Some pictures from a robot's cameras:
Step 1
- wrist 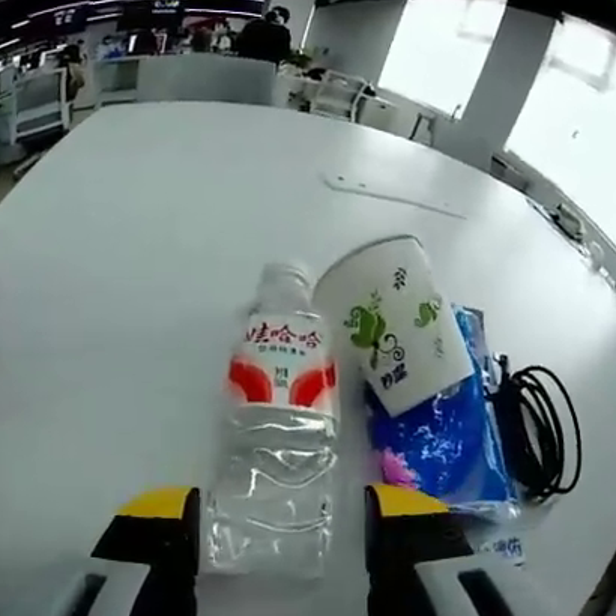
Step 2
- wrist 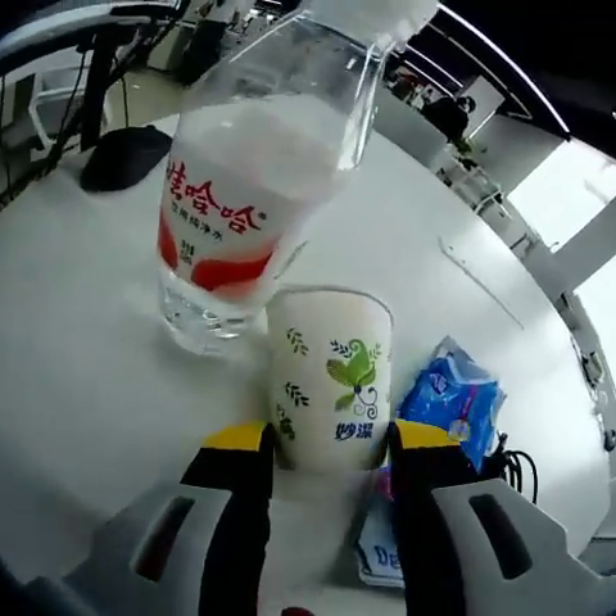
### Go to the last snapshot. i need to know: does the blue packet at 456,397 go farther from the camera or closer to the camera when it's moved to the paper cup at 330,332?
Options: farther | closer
closer

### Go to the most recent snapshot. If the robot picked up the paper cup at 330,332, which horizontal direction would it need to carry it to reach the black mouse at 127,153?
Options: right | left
left

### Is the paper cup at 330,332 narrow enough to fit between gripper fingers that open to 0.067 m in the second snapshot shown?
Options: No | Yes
Yes

